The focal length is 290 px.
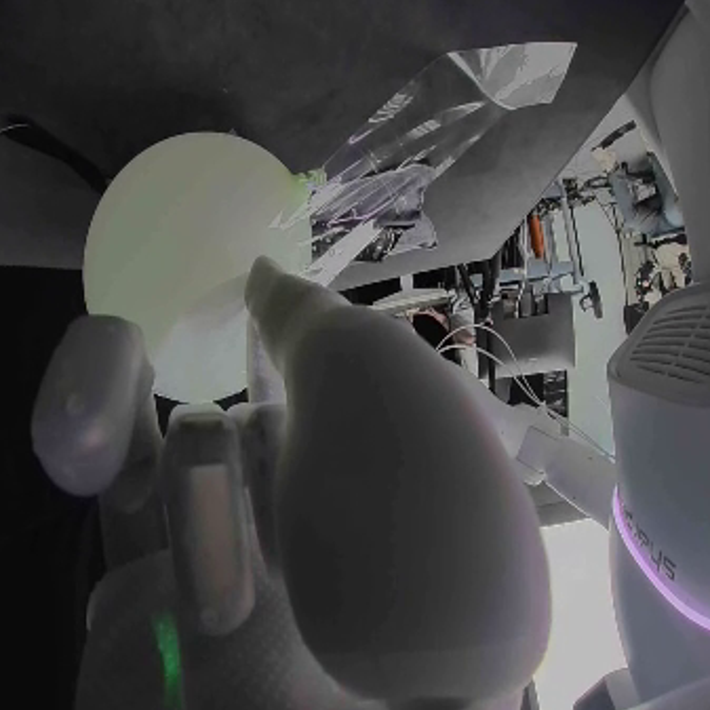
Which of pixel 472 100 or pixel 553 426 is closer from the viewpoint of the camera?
pixel 472 100

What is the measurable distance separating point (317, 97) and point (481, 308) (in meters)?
0.789

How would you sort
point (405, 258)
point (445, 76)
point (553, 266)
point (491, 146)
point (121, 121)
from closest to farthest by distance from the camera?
point (121, 121) → point (445, 76) → point (491, 146) → point (405, 258) → point (553, 266)

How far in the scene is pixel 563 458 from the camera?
0.444 metres

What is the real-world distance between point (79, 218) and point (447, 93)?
13.22 inches

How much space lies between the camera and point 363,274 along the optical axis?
680 millimetres

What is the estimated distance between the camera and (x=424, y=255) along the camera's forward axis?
607 millimetres

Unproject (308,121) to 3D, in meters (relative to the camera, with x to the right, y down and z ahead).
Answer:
(-0.031, -0.143, 0.188)

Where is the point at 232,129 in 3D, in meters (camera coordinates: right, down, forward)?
(-0.086, -0.137, 0.175)

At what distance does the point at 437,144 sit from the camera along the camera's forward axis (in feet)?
0.779

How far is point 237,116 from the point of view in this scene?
16.5cm

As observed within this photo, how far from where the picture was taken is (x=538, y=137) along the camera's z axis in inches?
9.15

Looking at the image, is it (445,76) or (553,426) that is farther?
(553,426)

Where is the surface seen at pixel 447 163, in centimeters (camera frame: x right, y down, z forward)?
(10.0, -16.1, 27.0)

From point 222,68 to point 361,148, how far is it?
13.3cm

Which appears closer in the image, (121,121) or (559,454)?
(121,121)

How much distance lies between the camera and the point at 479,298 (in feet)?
2.843

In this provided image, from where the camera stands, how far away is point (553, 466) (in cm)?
45.1

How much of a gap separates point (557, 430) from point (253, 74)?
615 mm

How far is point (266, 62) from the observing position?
5.19 inches

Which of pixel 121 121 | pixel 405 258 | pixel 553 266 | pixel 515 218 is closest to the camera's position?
pixel 121 121

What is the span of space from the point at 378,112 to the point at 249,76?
10.0 cm

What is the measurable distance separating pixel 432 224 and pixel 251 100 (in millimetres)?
345
